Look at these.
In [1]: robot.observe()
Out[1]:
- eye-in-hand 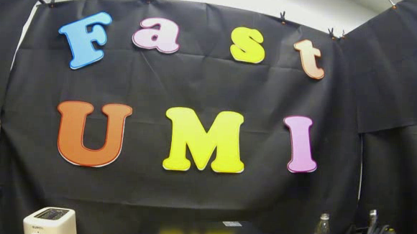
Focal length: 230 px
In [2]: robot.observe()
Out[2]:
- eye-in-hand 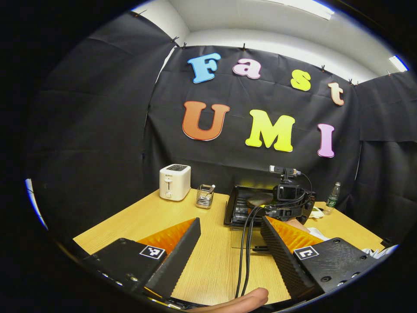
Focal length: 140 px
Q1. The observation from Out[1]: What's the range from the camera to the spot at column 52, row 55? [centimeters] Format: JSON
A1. {"estimate_cm": 85.1}

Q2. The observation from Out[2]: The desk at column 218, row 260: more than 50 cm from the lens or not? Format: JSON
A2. {"estimate": false}

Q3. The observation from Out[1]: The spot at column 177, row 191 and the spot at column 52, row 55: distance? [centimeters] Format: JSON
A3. {"estimate_cm": 89.5}

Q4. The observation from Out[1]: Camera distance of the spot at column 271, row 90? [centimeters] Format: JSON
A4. {"estimate_cm": 107.0}

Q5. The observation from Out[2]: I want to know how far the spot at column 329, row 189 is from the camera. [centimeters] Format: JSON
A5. {"estimate_cm": 76.3}

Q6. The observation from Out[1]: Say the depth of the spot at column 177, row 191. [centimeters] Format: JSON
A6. {"estimate_cm": 84.0}

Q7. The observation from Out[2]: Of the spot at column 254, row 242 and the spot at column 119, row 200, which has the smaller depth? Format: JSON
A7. {"estimate": "spot at column 254, row 242"}

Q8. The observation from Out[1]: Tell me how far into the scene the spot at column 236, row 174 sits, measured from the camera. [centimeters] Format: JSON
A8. {"estimate_cm": 92.3}

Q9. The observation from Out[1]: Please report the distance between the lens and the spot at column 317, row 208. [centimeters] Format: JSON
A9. {"estimate_cm": 95.5}

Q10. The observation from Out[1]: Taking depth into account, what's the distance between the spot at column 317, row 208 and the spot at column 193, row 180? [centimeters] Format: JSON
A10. {"estimate_cm": 65.0}

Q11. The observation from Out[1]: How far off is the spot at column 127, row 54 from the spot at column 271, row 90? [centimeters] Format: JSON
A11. {"estimate_cm": 68.9}

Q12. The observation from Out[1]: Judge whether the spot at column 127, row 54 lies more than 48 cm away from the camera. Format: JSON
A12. {"estimate": true}

